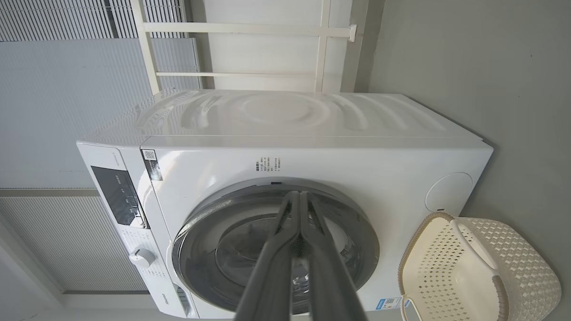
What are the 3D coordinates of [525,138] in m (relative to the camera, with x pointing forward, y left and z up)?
(0.384, -0.424, 0.039)

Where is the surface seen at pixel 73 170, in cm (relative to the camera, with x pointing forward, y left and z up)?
(138.6, 126.7, -6.3)

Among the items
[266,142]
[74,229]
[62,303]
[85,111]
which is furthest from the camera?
[62,303]

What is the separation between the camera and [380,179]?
0.453m

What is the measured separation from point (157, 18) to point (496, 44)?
1.206m

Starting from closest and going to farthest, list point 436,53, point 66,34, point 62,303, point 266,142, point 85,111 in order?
1. point 266,142
2. point 436,53
3. point 66,34
4. point 85,111
5. point 62,303

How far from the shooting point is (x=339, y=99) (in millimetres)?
674

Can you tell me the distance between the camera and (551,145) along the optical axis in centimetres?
34.1

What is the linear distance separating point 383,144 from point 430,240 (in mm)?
264

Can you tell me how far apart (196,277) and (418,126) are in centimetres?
61.2

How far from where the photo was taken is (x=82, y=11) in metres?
0.995

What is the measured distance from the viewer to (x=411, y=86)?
73.3 cm

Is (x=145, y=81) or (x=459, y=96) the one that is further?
(x=145, y=81)

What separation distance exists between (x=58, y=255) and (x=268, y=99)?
7.036ft

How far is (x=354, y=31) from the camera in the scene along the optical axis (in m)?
0.989

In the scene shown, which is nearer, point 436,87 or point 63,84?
point 436,87

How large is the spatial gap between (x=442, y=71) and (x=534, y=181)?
13.90 inches

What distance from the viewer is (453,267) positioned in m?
0.545

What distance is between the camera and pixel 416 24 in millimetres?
702

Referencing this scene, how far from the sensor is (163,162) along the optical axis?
16.50 inches

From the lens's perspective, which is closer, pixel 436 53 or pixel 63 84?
pixel 436 53

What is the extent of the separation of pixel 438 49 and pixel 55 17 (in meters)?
1.533

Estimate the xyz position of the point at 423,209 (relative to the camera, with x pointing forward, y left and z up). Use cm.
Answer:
(49.8, -30.2, -10.8)
